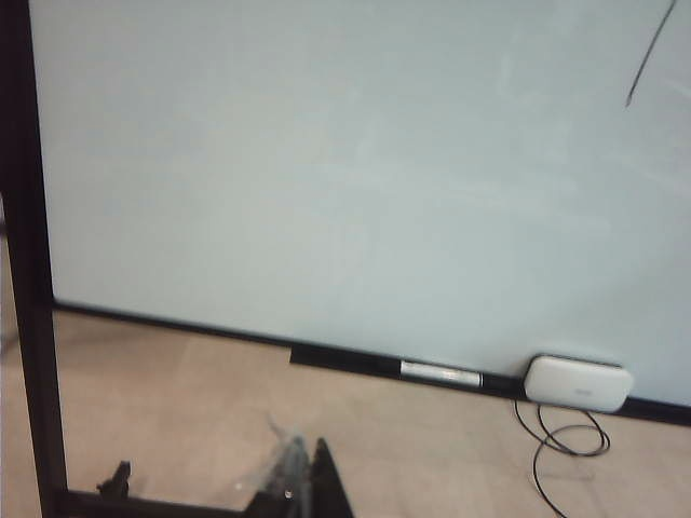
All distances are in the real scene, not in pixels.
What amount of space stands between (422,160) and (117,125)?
31.4cm

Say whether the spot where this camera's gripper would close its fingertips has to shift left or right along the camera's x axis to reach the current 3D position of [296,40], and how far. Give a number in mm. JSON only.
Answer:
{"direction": "left", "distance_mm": 46}

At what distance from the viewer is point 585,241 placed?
1.819 ft

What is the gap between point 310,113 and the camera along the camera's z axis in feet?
1.620

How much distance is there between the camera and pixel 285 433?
1.370m

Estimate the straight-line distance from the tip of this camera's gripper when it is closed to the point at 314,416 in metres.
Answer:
1.419

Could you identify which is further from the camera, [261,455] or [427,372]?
[261,455]

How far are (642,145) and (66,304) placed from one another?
674 millimetres

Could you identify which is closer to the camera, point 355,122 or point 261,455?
point 355,122

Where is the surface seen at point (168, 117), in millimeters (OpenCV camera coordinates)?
(-187, -145, 496)

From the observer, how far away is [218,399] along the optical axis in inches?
56.46

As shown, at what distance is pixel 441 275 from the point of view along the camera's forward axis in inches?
22.70

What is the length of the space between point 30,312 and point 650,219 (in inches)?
28.54

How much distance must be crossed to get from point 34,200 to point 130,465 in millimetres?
782

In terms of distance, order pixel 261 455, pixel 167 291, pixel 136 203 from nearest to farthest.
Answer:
pixel 136 203 → pixel 167 291 → pixel 261 455

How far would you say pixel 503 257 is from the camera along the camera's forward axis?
56.5cm

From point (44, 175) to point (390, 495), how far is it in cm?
108.4

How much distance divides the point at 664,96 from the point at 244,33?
0.412 meters

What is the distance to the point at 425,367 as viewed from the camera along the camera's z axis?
24.66 inches

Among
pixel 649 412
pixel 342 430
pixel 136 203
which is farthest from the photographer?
pixel 342 430

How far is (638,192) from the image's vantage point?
1.734 feet

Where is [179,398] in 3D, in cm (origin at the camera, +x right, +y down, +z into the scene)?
(-50.2, 39.7, 141.0)

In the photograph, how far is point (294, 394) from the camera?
1509mm

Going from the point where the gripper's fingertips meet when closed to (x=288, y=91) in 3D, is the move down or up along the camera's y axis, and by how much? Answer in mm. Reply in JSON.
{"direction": "up", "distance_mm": 205}

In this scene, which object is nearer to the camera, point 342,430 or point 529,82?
point 529,82

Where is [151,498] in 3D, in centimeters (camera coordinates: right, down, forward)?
(-46.6, 54.5, 112.9)

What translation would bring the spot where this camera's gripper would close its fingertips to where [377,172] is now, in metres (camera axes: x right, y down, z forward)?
(0.033, -0.132, 0.426)
